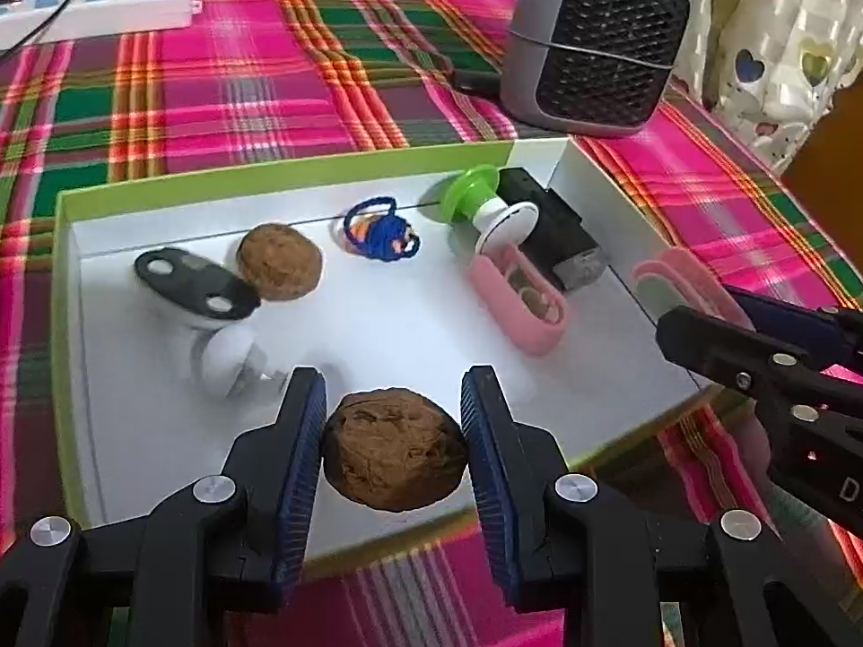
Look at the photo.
Input: If the blue charm and the white power strip exchange spots in this image, where does the white power strip sit relative to the blue charm, left or right?
Output: right
Input: Always grabbing the leftmost remaining item in view, which of the green-and-white gadget or the white power strip gets picked second?
Output: the green-and-white gadget
Input: If a background remover erased everything farther away than the nearer of the brown walnut and the green-and-white gadget, would the brown walnut survive?
Output: yes
Input: Which is safer from a crop that removes the top part of the photo, the white power strip or the black tag seen at (195, 285)?
Output: the black tag
Input: Is the grey heater closest to the right or left edge of the photo?
Output: right
Input: Moving straight at a fixed speed, which of the grey heater or the black tag seen at (195, 285) would take the camera fewer seconds to touch?
Output: the black tag
